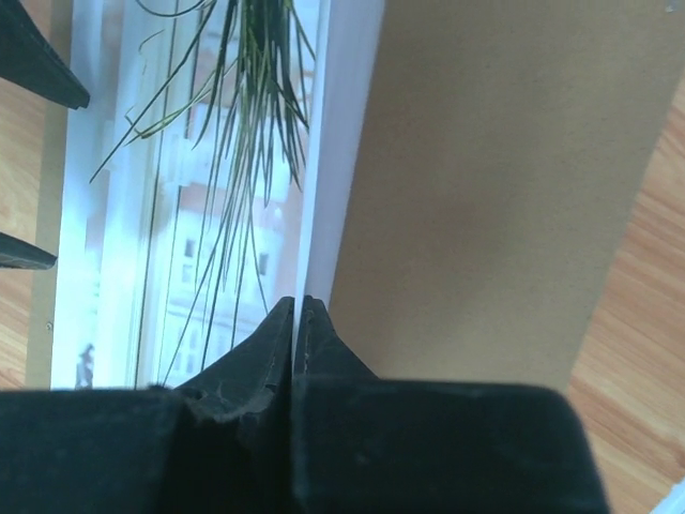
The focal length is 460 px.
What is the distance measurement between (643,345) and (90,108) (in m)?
0.312

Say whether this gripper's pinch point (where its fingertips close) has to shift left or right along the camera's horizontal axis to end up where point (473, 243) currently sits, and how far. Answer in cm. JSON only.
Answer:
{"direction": "right", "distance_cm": 8.0}

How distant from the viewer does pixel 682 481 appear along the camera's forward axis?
251mm

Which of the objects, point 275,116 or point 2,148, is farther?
point 2,148

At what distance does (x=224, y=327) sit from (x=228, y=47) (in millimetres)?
148

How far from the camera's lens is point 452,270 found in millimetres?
237

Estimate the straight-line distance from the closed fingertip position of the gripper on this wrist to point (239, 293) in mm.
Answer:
110

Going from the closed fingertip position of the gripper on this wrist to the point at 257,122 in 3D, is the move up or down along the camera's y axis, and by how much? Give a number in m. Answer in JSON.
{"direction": "up", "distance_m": 0.086}

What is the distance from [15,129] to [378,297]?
0.737ft

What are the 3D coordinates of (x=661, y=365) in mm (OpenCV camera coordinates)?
(160, 55, 239)

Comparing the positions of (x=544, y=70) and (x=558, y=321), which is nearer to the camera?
(x=544, y=70)

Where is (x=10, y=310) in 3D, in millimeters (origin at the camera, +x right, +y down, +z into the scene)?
(-207, 33, 271)

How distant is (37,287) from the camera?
26.5cm

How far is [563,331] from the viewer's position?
9.39 inches

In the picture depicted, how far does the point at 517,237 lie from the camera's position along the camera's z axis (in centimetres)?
23.1

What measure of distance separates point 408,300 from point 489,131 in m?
0.092

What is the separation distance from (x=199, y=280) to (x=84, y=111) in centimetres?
11.1

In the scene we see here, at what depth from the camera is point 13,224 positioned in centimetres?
25.9

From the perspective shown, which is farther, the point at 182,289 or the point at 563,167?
the point at 182,289

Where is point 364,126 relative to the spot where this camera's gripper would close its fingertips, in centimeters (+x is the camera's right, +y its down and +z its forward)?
(2.6, -8.1, 7.8)

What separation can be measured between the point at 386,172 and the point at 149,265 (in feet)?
0.462

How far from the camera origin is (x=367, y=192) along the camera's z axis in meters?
0.233

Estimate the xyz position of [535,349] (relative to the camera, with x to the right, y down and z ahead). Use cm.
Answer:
(9.9, 4.7, 24.2)

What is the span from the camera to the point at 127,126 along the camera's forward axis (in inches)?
9.38

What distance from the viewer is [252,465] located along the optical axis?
0.198ft
